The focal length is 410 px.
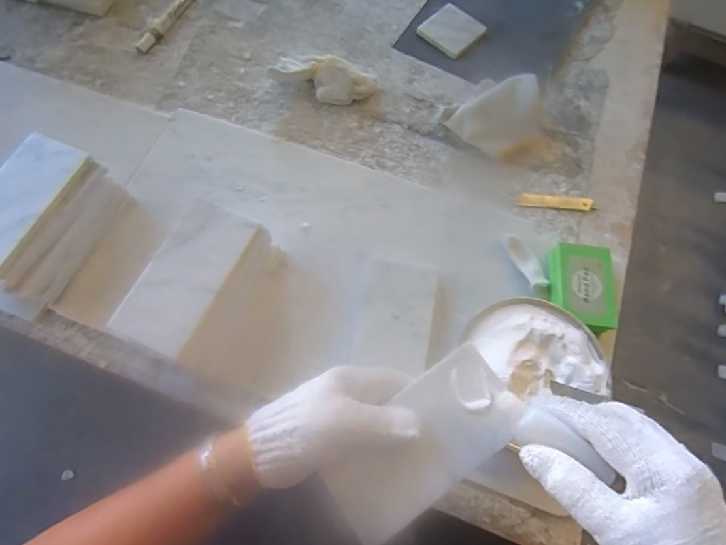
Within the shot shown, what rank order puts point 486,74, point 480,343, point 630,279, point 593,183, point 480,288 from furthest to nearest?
point 630,279 → point 486,74 → point 593,183 → point 480,288 → point 480,343

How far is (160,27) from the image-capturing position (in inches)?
23.89

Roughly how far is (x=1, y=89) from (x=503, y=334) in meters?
0.716

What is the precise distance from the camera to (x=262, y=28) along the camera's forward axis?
62.5 cm

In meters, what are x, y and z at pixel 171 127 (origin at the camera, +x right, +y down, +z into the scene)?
(-0.258, -0.195, 0.548)

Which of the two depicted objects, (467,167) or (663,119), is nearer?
(467,167)

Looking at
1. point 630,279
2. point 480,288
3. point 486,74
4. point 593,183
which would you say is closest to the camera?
point 480,288

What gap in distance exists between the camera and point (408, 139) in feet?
1.820

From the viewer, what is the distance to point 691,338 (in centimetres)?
124.6

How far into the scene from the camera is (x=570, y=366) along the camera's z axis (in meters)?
0.403

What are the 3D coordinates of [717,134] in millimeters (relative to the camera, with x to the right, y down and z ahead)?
(1231, -478, 1411)

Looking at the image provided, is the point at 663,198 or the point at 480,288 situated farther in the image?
the point at 663,198

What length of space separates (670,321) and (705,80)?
0.881m

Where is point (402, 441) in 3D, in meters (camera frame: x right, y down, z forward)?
(0.028, 0.120, 0.290)

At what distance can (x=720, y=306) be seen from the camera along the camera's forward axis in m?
1.300

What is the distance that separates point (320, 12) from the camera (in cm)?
63.6

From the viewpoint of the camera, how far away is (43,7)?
0.620 meters

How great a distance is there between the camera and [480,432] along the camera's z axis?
30.4 cm

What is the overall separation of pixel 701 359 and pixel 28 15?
71.14 inches

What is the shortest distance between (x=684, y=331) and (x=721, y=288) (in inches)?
8.63

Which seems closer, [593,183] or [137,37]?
[593,183]

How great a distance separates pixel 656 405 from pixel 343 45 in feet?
4.452

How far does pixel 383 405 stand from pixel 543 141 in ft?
1.416
